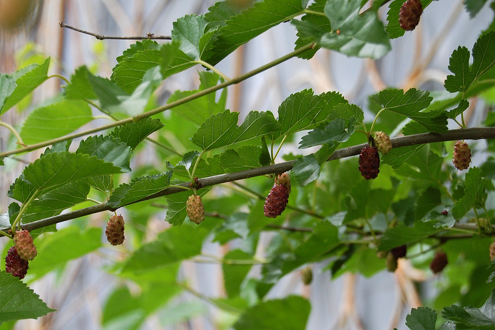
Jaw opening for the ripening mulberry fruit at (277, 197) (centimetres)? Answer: 1.0
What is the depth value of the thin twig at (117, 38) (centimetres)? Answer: 31.4
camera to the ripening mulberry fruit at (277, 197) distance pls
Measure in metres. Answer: 0.307
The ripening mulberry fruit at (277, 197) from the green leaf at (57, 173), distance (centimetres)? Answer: 10.1
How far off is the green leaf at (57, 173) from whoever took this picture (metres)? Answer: 0.288
